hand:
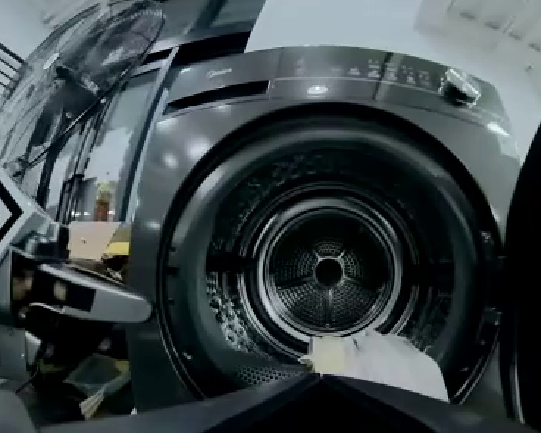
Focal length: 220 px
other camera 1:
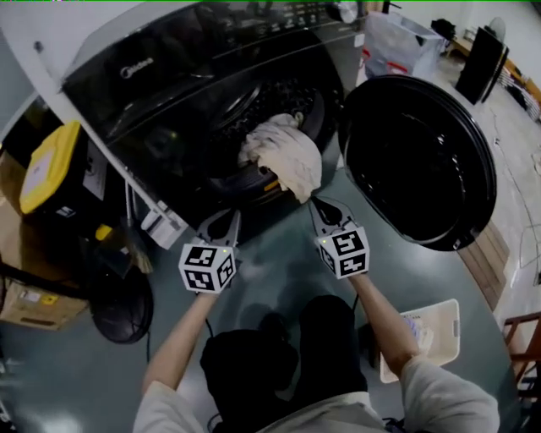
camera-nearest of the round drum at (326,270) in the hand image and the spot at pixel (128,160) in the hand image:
The round drum at (326,270) in the hand image
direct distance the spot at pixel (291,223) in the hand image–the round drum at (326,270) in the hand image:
20.3 centimeters
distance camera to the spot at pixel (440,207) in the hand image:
25.8 centimeters
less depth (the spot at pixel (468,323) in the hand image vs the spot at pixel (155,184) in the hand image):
The spot at pixel (468,323) in the hand image
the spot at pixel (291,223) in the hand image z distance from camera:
77.4 centimeters
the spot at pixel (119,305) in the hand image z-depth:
17.1 centimeters
